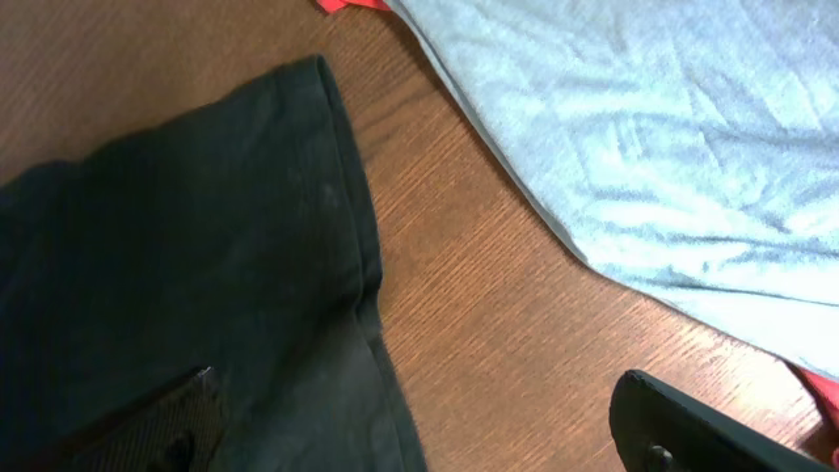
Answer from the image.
In the photo, the black fabric at column 190, row 244 is found to the left of the gripper.
The arm brings its fingertips to the light grey-blue garment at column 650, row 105 by translating the gripper 11.4 cm to the right, 4.3 cm up and 14.3 cm forward.
Depth-wise, along the approach, the black fabric at column 190, row 244 lies in front of the fingers by 15.2 cm.
